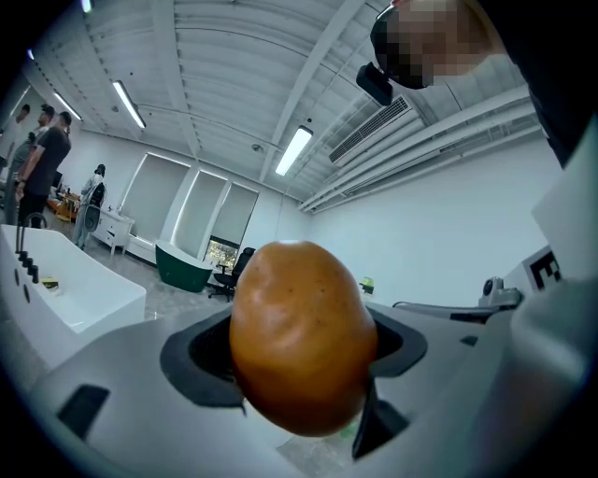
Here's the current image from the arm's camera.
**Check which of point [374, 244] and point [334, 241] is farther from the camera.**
point [334, 241]

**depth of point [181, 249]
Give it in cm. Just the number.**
259

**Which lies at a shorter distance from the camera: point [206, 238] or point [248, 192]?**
point [206, 238]

